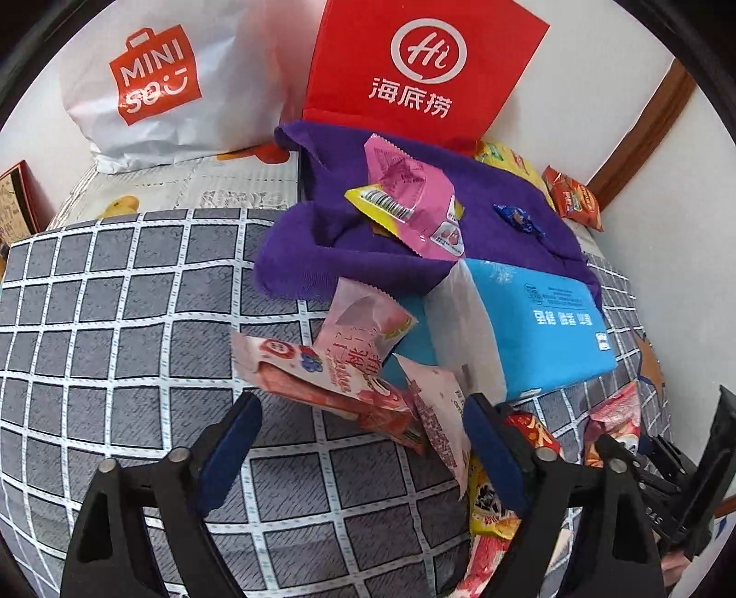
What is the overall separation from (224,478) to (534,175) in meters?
0.55

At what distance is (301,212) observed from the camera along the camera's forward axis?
16.4 centimetres

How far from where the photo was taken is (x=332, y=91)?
0.23m

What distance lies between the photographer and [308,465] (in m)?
0.13

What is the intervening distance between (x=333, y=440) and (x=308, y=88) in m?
0.32

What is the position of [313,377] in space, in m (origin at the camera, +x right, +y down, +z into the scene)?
(-0.018, 0.021, 0.102)

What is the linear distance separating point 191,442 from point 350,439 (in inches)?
3.39

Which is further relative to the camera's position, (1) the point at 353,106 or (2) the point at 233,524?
(1) the point at 353,106

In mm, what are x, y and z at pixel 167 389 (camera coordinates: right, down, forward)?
(-107, 38, 124)

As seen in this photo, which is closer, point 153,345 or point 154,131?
point 153,345

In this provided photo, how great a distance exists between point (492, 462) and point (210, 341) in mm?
150

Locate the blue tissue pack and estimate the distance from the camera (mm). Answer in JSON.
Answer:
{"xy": [529, 331], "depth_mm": 140}

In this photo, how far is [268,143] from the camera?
26.7cm

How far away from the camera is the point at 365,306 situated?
159 millimetres

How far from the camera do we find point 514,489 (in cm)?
6.2

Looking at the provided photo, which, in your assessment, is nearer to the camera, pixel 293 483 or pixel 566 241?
pixel 293 483

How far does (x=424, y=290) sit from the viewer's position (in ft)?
0.63

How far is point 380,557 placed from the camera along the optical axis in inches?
4.37
